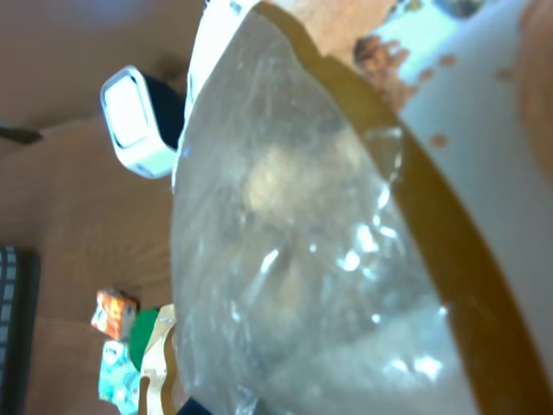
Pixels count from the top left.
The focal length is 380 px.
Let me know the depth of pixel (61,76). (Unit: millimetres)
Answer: ~614 millimetres
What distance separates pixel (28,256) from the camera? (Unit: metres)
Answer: ~0.72 metres
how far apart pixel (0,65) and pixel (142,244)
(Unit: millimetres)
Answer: ~369 millimetres
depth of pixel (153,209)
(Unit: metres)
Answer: ~0.55 metres
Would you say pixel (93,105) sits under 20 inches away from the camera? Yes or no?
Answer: No
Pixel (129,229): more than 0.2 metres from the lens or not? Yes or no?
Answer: Yes
